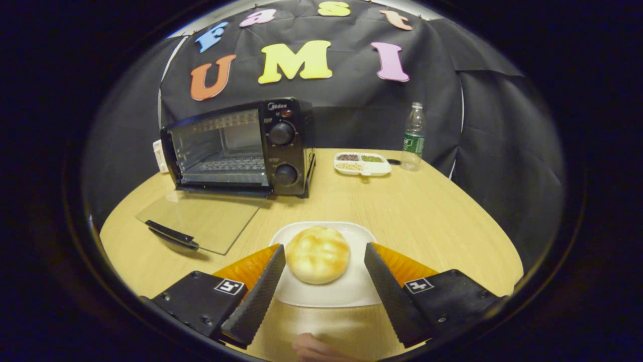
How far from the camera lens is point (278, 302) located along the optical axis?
0.122 metres

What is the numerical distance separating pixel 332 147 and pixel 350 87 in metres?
0.336

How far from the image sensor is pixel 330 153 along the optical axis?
56.9 centimetres

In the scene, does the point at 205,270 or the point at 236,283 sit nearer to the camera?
the point at 236,283

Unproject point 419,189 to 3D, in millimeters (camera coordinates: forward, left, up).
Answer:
(330, -222, -14)

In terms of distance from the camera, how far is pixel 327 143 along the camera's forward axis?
72.1 cm

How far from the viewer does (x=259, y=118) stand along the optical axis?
0.728ft

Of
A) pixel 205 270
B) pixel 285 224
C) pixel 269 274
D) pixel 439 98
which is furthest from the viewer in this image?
pixel 439 98

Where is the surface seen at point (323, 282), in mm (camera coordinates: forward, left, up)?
(137, 1, -113)

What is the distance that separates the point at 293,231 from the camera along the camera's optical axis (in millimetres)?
226

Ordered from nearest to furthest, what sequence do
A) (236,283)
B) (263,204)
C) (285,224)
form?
(236,283) → (285,224) → (263,204)

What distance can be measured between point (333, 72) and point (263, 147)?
1.978 ft

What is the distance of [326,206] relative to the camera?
0.289 m

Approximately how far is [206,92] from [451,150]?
1.416m

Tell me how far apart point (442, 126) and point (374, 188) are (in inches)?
27.09

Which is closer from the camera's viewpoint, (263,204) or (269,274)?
(269,274)

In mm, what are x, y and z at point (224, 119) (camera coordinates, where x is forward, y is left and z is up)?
(226, 176, 130)

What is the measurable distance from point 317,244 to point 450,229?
23.1 centimetres

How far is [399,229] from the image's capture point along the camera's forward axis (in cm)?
22.7

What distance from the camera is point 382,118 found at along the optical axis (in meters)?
0.653

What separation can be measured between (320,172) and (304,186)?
131 millimetres

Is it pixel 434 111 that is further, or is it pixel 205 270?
pixel 434 111

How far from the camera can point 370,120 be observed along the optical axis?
663mm
